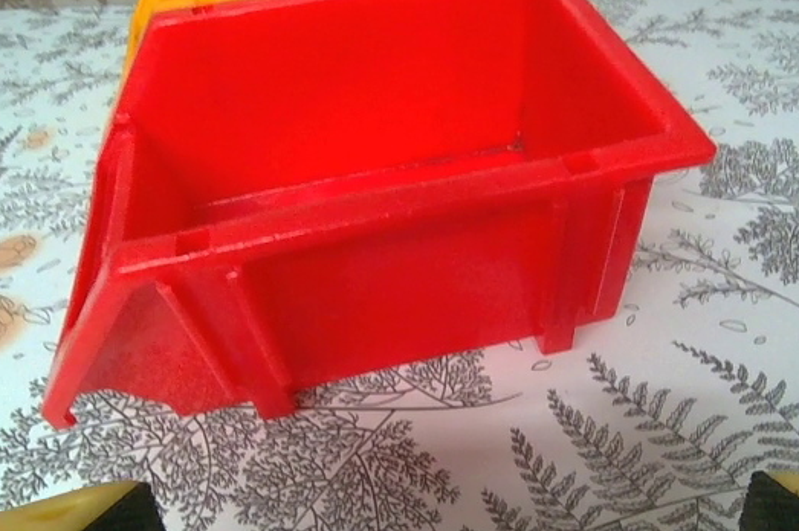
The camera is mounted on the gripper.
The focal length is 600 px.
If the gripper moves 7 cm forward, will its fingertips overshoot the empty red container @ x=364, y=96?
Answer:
no
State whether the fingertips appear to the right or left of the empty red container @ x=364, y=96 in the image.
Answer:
right
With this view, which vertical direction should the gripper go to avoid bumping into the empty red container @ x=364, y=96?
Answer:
down
